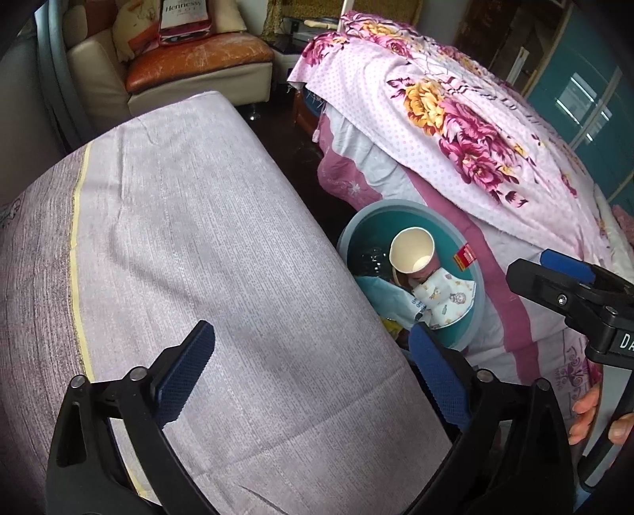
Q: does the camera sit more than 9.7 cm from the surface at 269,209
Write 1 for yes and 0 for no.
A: 1
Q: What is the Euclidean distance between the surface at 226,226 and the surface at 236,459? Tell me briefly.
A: approx 20.0 cm
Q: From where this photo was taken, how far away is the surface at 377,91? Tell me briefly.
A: Its depth is about 39.2 cm.
